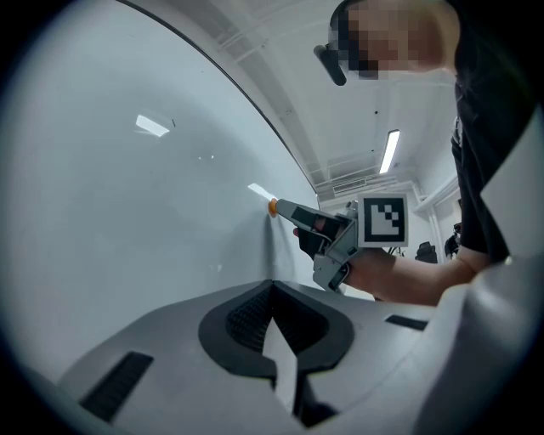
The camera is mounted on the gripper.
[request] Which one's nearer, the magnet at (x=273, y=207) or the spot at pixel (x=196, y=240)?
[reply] the spot at pixel (x=196, y=240)
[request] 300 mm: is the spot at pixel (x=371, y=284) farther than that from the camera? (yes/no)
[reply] no
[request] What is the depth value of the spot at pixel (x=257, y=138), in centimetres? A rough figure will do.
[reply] 26 cm
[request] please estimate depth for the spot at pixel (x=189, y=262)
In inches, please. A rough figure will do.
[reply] 4 in
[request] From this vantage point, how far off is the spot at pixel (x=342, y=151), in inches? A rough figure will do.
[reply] 105 in
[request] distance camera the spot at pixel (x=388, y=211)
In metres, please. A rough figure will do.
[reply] 0.12 m
